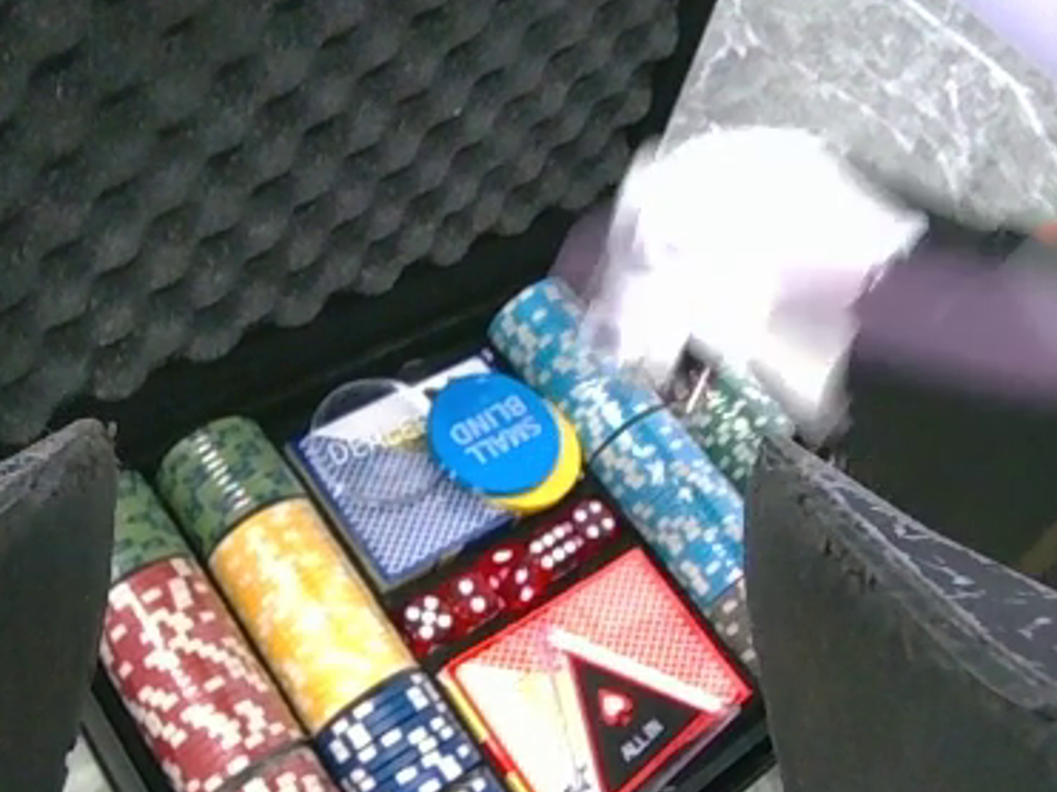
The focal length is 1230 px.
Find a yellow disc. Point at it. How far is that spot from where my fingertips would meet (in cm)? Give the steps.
Where the fingertips would meet: pixel (430, 451), depth ≈ 14.9 cm
Yellow disc: pixel (286, 576), depth ≈ 38.9 cm
Ahead = object depth − fingertip depth = 38.9 − 14.9 = 24.0 cm
Right of the fingertips ≈ -5.5 cm
Down from the fingertips ≈ 6.8 cm
Distance = √(ahead² + right² + down²) = √(24.0² + (-5.5)² + 6.8²) = 25.5 cm
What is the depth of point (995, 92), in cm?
74.8
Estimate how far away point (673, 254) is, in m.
0.274
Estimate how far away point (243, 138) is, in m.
0.367
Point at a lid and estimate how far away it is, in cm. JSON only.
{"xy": [286, 55], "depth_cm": 35.1}
